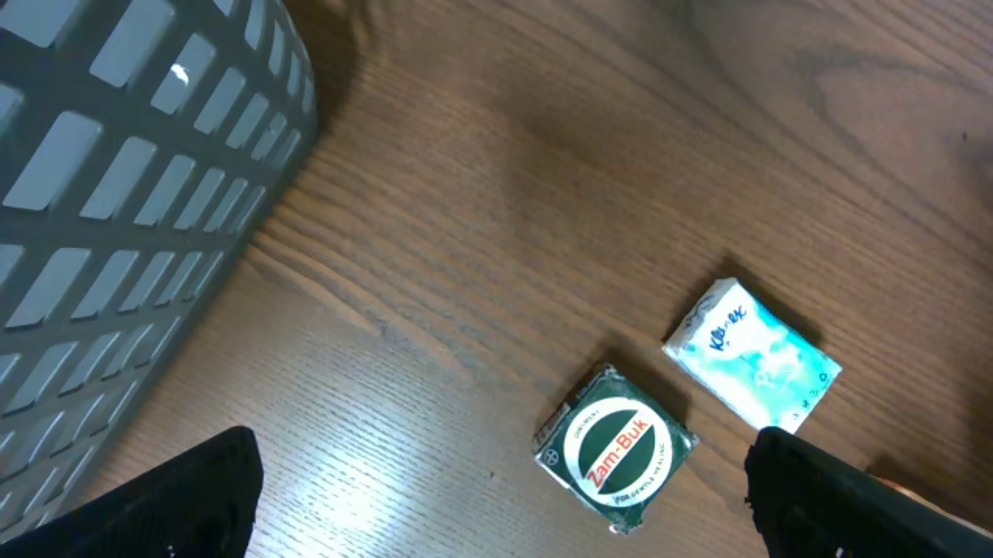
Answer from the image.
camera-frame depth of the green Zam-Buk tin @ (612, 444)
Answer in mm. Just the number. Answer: 261
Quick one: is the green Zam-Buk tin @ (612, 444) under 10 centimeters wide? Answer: Yep.
